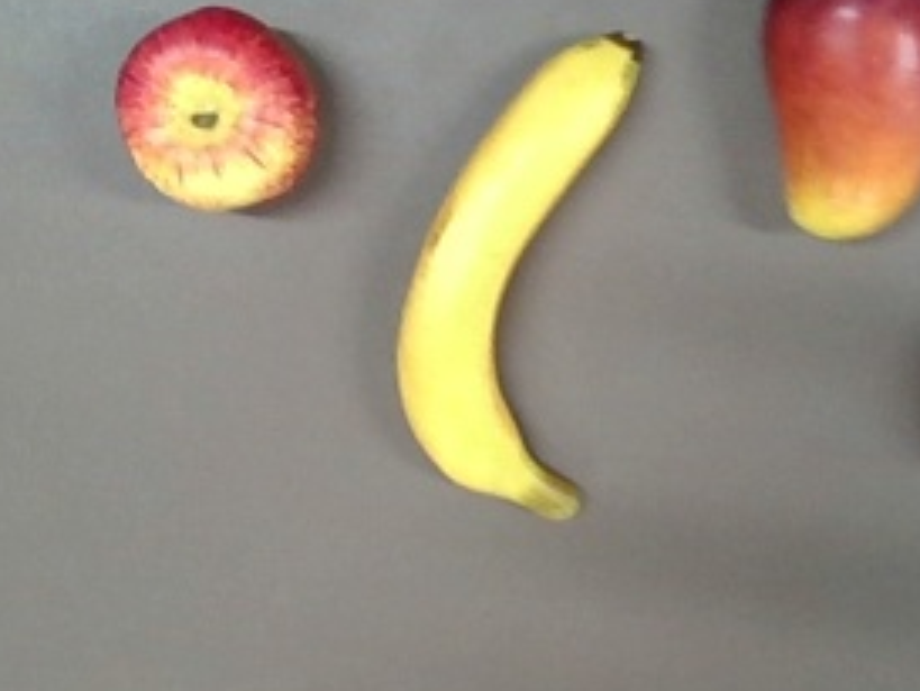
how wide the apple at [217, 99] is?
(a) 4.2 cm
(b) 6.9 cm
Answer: b
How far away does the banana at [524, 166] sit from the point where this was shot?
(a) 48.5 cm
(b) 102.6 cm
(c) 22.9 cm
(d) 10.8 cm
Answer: a
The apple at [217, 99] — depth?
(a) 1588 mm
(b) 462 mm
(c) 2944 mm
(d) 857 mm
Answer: b
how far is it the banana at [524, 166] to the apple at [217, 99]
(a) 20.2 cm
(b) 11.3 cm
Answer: b
